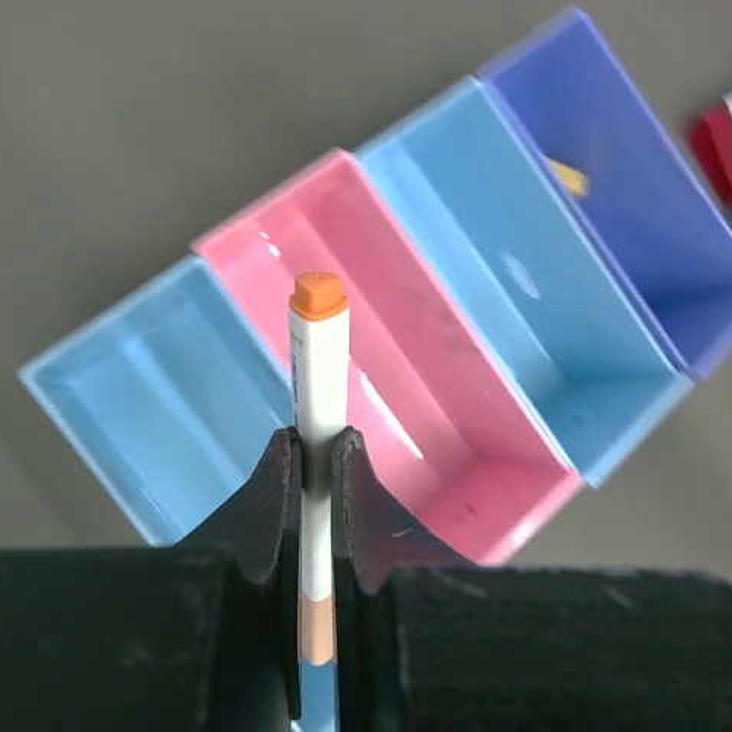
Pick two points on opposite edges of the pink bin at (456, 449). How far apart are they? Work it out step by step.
True size ≈ 16.8 cm
Edge pixels: (268, 196), (527, 537)
Size in the image = √((527 - 268)² + (537 - 196)²) = 428 px
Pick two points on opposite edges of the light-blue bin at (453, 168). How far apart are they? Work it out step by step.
True size ≈ 16.9 cm
Edge pixels: (413, 113), (641, 438)
Size in the image = √((641 - 413)² + (438 - 113)²) = 397 px
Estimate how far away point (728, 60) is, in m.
0.398
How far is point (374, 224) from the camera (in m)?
0.250
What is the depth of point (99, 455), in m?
0.221
